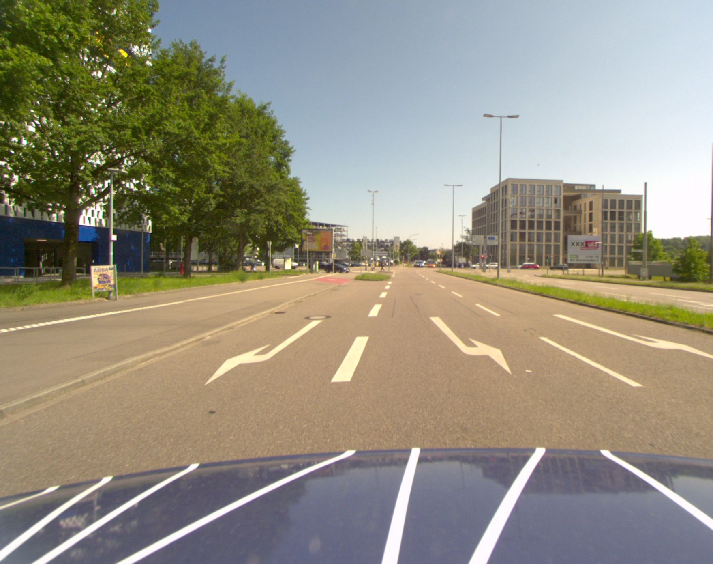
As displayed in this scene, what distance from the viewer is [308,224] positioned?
5178 cm

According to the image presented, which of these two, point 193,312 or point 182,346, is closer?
point 182,346

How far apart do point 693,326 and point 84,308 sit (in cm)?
1708

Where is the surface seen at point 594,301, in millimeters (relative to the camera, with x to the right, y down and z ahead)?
(9042, 739, 12644)

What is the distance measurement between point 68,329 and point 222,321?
312cm

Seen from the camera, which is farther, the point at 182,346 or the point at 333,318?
the point at 333,318

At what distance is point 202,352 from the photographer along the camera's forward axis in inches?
314

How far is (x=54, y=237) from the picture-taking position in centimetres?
3566

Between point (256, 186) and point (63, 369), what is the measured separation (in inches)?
984

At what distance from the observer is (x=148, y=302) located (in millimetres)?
15185

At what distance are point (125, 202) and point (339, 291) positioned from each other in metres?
16.4

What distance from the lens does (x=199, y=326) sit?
406 inches

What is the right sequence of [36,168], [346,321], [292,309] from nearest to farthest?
1. [346,321]
2. [292,309]
3. [36,168]

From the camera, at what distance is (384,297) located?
1777 centimetres

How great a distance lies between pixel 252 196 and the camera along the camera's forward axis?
33.5 m

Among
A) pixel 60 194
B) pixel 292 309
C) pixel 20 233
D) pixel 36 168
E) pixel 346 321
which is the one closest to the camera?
pixel 346 321

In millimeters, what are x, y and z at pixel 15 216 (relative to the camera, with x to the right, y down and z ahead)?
(-24774, -4972, 32061)

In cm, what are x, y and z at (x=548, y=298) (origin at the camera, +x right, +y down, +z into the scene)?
(821, 72, 1457)

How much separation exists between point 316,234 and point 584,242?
39246 millimetres

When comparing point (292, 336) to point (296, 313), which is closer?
point (292, 336)

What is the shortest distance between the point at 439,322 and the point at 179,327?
6561mm

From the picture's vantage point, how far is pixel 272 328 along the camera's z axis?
33.7 ft

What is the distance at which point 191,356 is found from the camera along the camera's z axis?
768 centimetres
